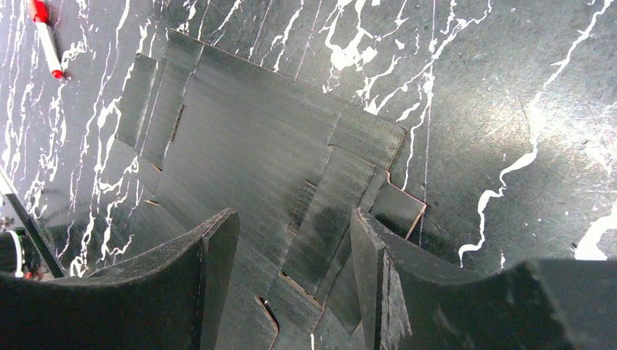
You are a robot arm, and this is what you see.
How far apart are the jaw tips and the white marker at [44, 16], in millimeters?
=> approximately 413 millimeters
